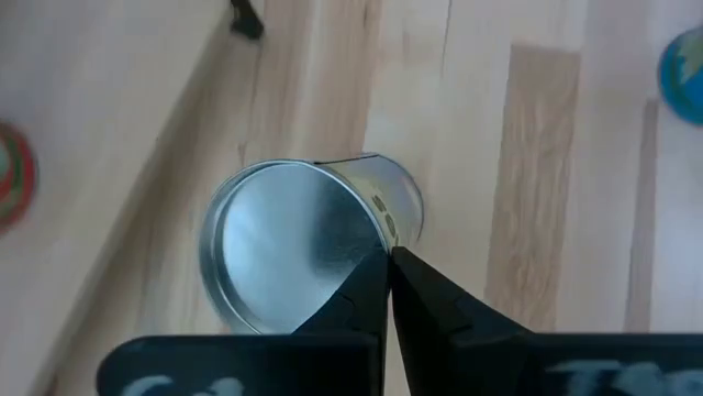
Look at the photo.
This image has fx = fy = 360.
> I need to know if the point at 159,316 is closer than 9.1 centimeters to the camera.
No.
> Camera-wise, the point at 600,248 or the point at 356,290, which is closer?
The point at 356,290.
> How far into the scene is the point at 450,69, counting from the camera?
About 23.4 centimeters.
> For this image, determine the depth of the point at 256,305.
About 13.0 centimeters.
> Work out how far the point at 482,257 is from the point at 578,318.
About 7.1 centimeters.
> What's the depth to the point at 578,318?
About 22.3 centimeters.
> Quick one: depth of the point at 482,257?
About 22.6 centimeters.
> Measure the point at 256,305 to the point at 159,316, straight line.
About 13.4 centimeters.
